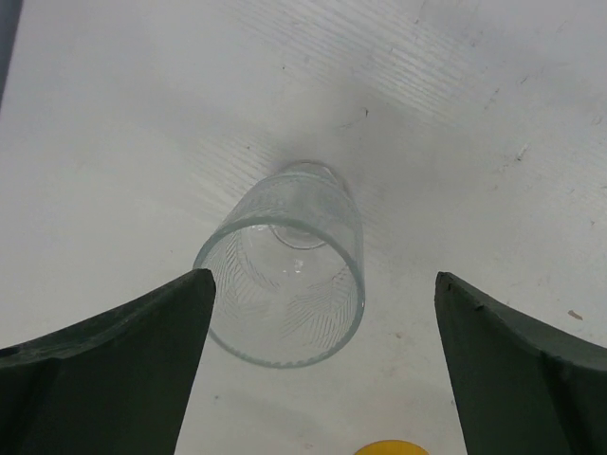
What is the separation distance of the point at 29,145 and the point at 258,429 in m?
0.26

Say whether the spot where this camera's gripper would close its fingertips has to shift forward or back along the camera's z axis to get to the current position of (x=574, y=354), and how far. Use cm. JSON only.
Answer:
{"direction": "back", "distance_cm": 7.9}

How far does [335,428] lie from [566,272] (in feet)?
0.70

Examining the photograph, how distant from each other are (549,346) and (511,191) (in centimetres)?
19.2

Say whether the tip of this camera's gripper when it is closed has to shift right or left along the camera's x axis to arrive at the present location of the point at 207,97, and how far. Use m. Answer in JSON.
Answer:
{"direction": "left", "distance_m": 0.063}

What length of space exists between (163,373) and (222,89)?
178mm

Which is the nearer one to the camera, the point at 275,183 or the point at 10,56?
the point at 275,183

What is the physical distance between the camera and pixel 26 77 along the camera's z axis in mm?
254

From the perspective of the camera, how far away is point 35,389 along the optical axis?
6.6cm

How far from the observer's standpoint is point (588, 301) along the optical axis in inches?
10.39

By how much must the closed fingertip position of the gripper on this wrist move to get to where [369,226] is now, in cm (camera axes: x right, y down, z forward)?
(3.5, -2.0, 11.3)

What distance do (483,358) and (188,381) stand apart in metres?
0.09

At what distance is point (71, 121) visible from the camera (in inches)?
10.26

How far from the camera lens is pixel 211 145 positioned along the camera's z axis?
25.6 cm

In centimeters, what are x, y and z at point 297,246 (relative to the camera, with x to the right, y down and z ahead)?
(-0.3, 1.3, 27.1)

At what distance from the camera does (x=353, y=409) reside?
1.048ft

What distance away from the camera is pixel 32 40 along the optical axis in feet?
0.81

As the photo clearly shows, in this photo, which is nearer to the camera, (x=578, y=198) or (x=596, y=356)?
(x=596, y=356)

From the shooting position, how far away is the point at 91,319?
0.10 m

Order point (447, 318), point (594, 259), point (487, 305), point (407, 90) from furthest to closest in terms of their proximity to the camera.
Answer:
point (594, 259)
point (407, 90)
point (447, 318)
point (487, 305)

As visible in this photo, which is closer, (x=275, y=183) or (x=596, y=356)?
(x=596, y=356)

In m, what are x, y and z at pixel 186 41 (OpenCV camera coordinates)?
(-0.065, -0.104, 0.235)

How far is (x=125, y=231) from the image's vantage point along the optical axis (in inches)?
11.19

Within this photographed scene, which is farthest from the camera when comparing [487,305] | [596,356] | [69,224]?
[69,224]

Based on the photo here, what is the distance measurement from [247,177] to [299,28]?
0.299 feet

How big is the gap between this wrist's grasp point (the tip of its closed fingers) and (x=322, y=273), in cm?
12.2

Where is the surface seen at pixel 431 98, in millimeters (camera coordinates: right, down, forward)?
(73, -74, 230)
